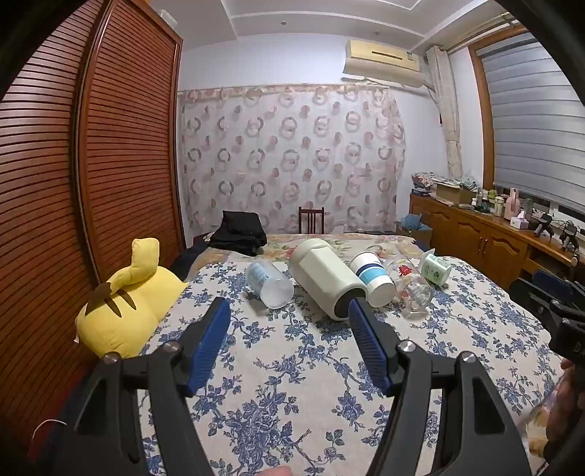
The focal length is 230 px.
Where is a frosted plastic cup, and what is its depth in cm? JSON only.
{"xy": [267, 281], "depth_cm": 33.3}
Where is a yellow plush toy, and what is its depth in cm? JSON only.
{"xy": [124, 309], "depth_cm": 45.0}
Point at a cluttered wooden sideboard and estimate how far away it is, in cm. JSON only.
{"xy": [461, 238], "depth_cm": 135.3}
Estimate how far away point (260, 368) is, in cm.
23.0
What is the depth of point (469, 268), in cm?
43.8
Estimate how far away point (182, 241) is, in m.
1.282
